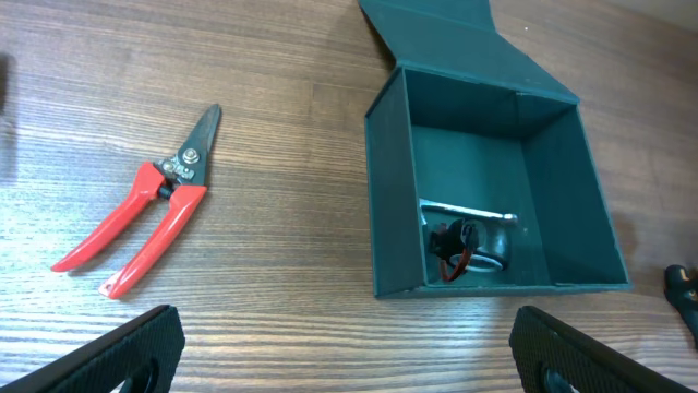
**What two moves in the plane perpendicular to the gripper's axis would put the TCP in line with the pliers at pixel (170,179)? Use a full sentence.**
The alignment correction needed for the pliers at pixel (170,179) in the gripper's own frame is 0.137 metres to the left and 0.035 metres down.

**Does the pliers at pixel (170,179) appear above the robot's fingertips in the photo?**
Yes.

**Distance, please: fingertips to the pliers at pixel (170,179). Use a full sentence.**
The distance separating the pliers at pixel (170,179) from the fingertips is 0.227 metres.

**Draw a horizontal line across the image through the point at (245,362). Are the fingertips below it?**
No.

